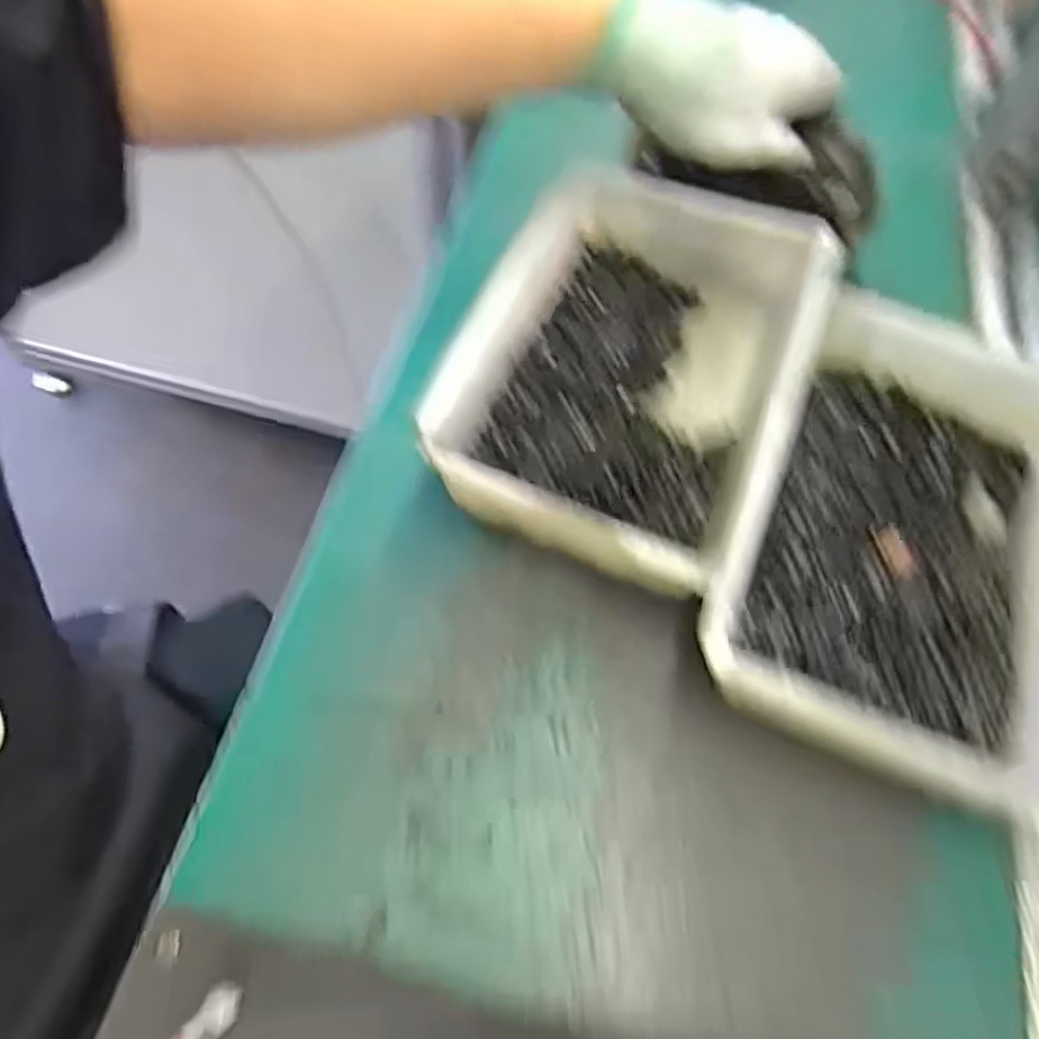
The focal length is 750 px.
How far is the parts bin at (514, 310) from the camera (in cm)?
34.8
